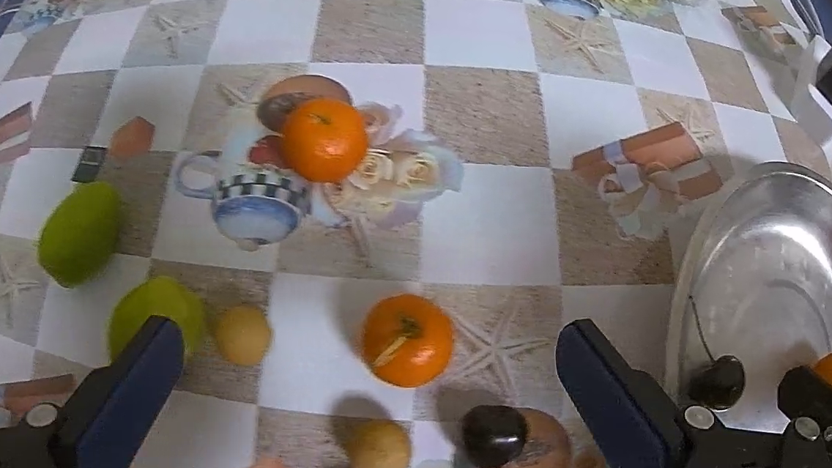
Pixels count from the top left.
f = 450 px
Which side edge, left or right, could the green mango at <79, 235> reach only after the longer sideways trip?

right

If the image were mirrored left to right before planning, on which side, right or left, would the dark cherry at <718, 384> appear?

left

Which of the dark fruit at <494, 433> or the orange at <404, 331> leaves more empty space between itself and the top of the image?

the dark fruit

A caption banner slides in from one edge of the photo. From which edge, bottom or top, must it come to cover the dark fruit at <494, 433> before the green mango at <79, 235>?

bottom

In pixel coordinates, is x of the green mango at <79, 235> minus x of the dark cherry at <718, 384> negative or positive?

negative

